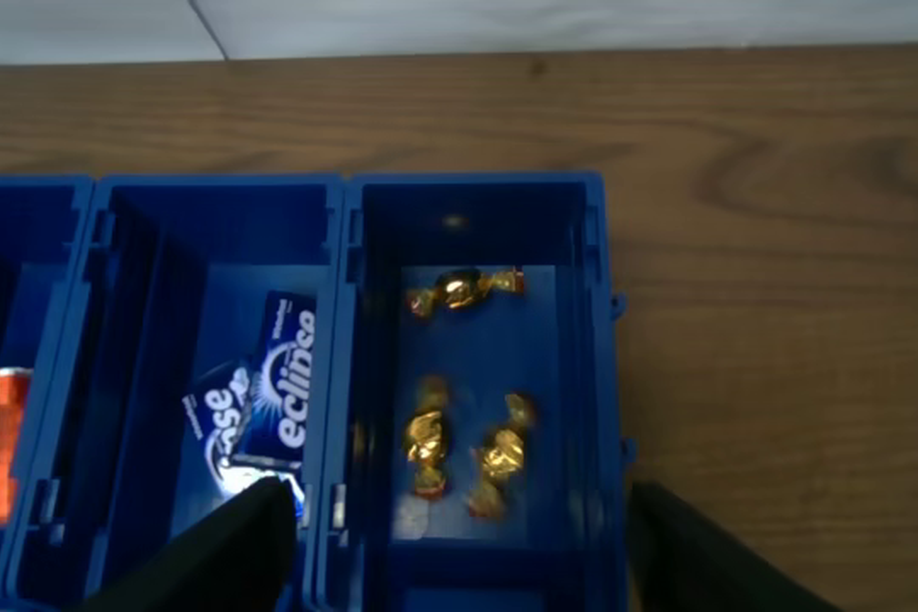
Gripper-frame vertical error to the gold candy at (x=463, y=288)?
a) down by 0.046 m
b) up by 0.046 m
a)
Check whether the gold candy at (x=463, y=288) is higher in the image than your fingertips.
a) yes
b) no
a)
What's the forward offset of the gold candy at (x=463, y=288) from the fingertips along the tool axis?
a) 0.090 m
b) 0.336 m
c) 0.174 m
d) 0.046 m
c)
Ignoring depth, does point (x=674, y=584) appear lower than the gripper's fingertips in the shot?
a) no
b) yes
b)
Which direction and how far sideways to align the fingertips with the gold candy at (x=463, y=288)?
left by 0.005 m
